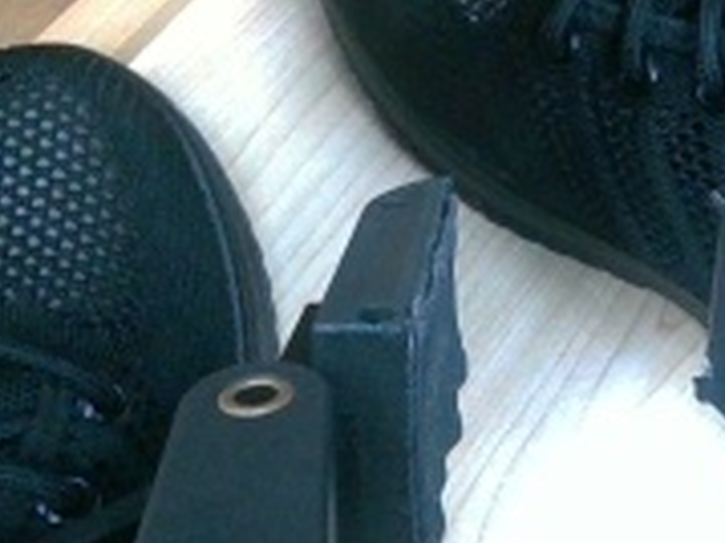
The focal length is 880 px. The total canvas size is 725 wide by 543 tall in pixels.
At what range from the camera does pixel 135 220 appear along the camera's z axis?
202mm

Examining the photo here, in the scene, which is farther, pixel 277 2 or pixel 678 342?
pixel 277 2

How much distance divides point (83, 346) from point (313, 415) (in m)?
0.12

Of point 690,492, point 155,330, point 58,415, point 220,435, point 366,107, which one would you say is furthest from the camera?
point 366,107

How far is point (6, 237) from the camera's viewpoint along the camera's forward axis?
0.19 meters

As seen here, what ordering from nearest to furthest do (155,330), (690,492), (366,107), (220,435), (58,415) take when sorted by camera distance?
(220,435) < (58,415) < (155,330) < (690,492) < (366,107)

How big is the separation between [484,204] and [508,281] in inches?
0.89

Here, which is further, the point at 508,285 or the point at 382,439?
the point at 508,285

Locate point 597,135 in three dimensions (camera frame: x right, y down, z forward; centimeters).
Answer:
(5.1, -2.9, 18.5)

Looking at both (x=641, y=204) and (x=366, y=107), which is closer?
(x=641, y=204)

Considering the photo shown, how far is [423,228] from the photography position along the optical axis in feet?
0.32

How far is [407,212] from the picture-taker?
101mm

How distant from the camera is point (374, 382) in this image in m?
0.08

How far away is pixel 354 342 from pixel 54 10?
0.23 meters

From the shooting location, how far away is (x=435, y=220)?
3.86 inches

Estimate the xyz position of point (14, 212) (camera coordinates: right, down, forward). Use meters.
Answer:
(-0.071, -0.013, 0.197)

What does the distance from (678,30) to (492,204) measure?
8.2cm

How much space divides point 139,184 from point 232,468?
0.15 meters

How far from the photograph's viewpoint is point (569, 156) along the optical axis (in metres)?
0.19

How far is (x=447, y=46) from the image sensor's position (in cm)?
20.9

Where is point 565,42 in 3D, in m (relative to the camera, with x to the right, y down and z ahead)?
(0.043, -0.049, 0.181)

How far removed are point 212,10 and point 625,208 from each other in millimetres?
148

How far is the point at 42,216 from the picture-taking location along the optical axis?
7.73 inches
